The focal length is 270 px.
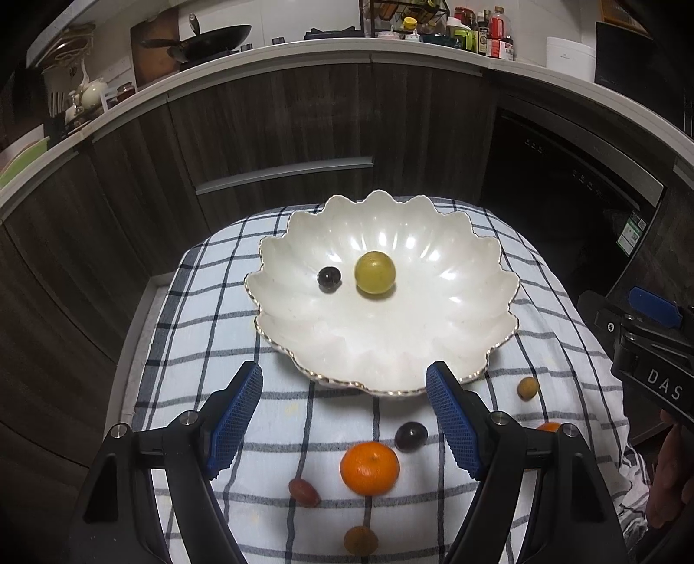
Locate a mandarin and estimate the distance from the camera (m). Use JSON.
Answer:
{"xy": [369, 468], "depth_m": 0.162}

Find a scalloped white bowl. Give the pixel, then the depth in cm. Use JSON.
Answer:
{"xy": [433, 342], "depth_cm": 26.2}

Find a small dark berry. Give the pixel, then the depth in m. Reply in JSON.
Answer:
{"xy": [329, 277], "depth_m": 0.303}

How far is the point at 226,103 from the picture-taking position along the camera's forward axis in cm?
54.1

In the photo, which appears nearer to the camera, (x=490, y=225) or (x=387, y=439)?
(x=387, y=439)

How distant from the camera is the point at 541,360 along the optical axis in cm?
23.2

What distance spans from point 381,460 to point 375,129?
79.5 cm

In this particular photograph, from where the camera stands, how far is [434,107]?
0.621 meters

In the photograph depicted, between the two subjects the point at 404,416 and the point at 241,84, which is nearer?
the point at 404,416

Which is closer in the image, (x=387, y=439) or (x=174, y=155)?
(x=387, y=439)

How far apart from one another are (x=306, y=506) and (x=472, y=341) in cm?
21.7

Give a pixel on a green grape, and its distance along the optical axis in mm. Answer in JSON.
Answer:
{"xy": [374, 274], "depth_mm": 286}

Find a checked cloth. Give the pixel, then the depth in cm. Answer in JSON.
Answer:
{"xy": [277, 408], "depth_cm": 23.0}

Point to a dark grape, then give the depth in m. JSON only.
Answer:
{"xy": [410, 436], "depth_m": 0.189}

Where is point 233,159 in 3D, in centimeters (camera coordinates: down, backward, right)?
(-41.1, -67.8, -33.3)

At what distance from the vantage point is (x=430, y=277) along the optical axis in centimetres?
32.3

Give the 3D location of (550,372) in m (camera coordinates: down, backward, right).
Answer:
(0.086, -0.222, 0.231)

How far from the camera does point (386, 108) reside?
0.623m

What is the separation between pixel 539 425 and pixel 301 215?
1.207ft

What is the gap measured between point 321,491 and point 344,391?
0.098m

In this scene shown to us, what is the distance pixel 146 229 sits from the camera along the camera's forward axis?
2.563 ft

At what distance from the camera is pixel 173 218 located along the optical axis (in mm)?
780

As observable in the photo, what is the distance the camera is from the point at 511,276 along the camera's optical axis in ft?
0.782
